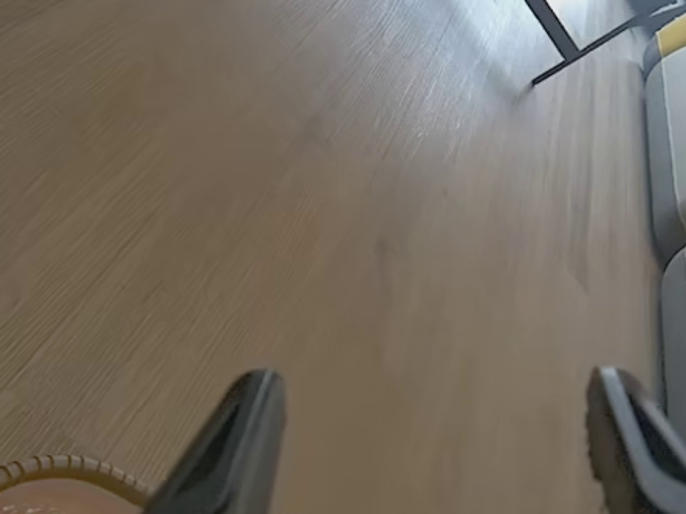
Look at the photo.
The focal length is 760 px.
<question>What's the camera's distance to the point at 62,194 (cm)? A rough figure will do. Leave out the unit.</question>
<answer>68</answer>
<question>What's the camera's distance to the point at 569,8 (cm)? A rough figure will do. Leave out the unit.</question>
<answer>226</answer>
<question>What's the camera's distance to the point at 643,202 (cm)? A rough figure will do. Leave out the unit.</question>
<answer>200</answer>
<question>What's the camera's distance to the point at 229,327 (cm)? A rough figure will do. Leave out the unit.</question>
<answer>74</answer>
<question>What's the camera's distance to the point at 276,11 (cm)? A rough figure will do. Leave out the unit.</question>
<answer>105</answer>
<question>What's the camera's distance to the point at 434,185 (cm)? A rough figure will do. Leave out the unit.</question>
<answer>116</answer>
